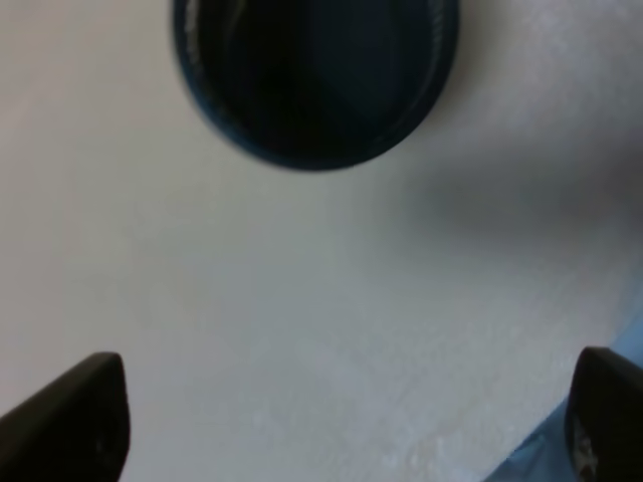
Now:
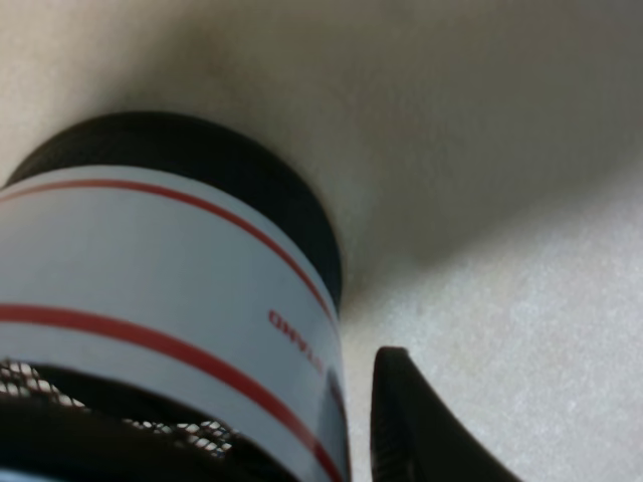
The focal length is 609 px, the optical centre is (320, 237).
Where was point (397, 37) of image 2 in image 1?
out of view
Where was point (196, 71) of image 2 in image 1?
out of view
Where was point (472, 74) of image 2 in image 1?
out of view
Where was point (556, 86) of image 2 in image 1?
out of view
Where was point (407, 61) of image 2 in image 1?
out of view
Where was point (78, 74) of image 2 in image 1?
out of view
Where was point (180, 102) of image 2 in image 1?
out of view
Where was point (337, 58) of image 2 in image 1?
out of view
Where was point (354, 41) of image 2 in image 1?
out of view
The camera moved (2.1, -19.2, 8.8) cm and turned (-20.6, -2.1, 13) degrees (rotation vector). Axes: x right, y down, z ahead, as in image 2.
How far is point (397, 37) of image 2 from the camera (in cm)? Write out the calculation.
Match in image 1: out of view, so can't triangulate
Depth by eye ≈ 12.4 cm
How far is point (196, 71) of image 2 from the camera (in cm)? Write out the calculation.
Match in image 1: out of view, so can't triangulate
Depth by eye ≈ 12.5 cm
